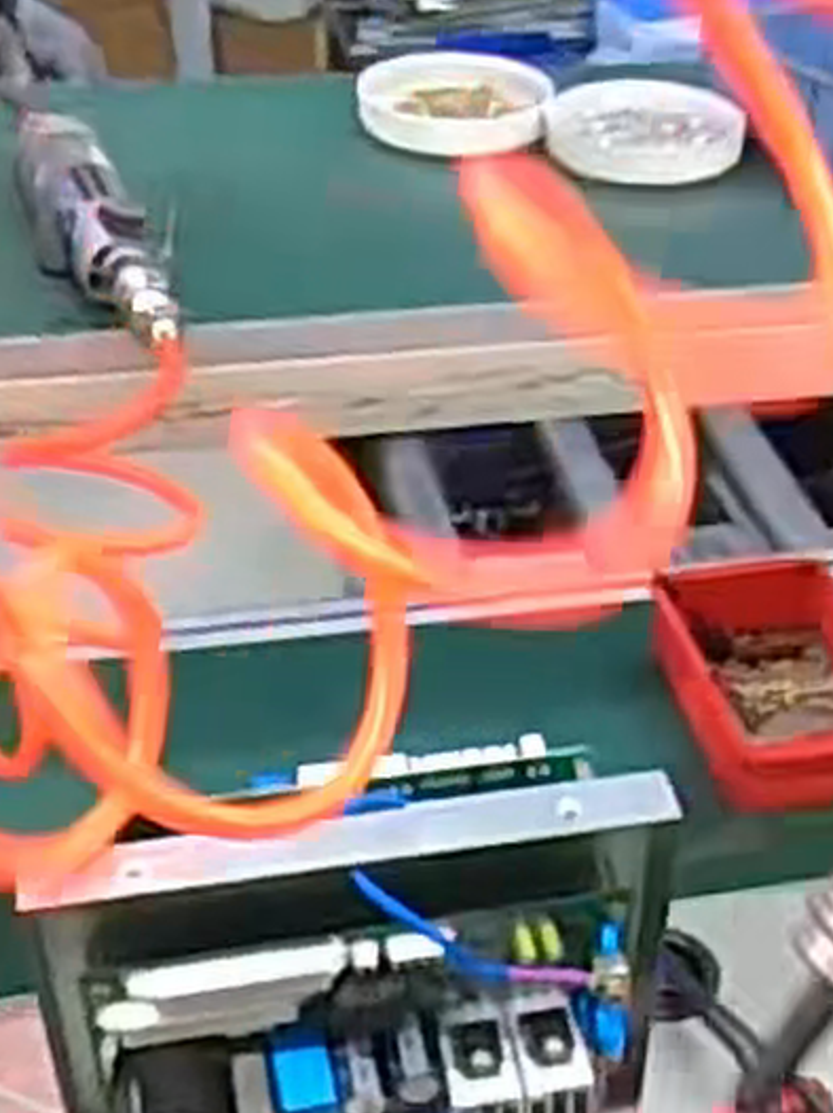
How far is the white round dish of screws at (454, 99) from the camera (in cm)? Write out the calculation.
Edge pixels: (353, 91), (554, 91)
Actual span ≈ 11.0 cm
Span in the image = 554 - 353 = 201 px
Focal length ≈ 1690 px
Depth = focal length * actual span / span in the image = 1690 * 11.0 / 201 = 92.5 cm
